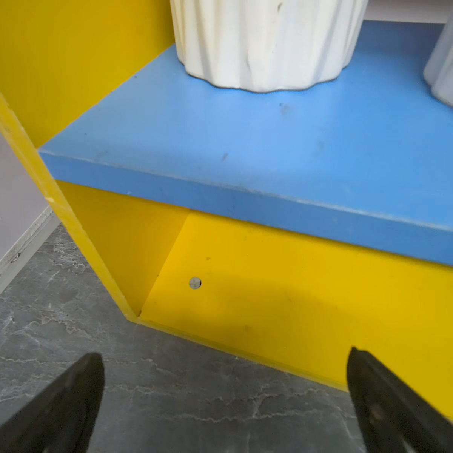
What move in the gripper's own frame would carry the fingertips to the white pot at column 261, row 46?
1.7 cm right / 10.1 cm up / 5.9 cm forward
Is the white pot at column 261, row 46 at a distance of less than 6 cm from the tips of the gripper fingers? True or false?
False
